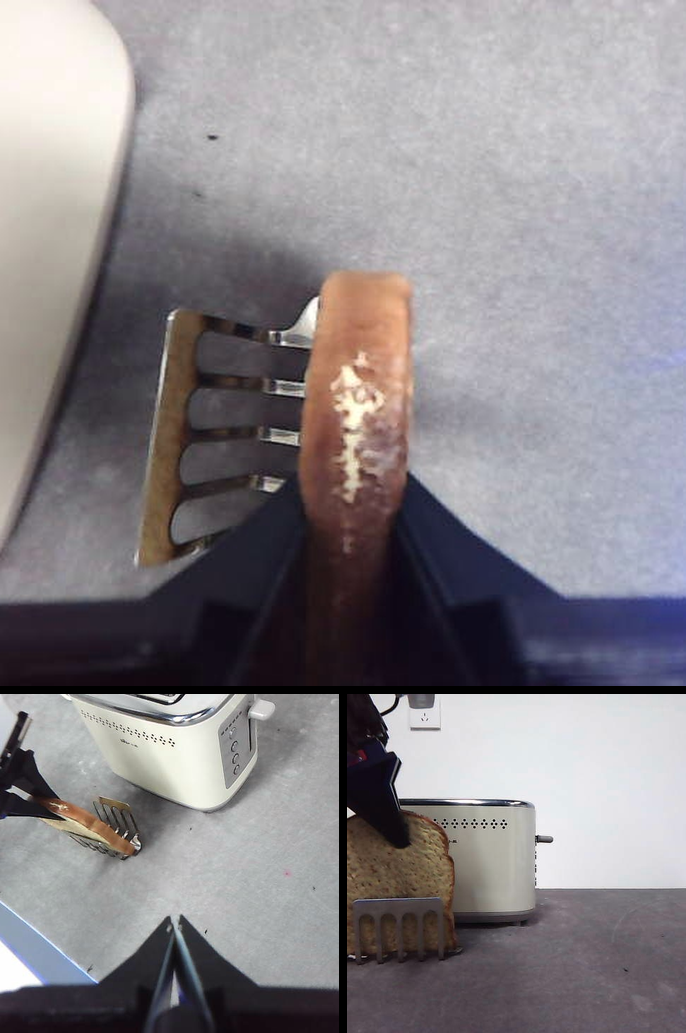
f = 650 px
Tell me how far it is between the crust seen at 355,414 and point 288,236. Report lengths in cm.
17.8 centimetres
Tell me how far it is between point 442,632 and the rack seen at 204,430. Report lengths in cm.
20.5 centimetres
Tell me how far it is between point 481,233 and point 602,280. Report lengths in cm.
4.7 centimetres
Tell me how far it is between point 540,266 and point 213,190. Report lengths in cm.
13.6 centimetres
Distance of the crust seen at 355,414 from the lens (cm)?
9.7 centimetres
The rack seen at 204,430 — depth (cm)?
26.5 centimetres
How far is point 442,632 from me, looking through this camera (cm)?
7.1 centimetres
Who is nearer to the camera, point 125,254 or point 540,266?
Point 540,266
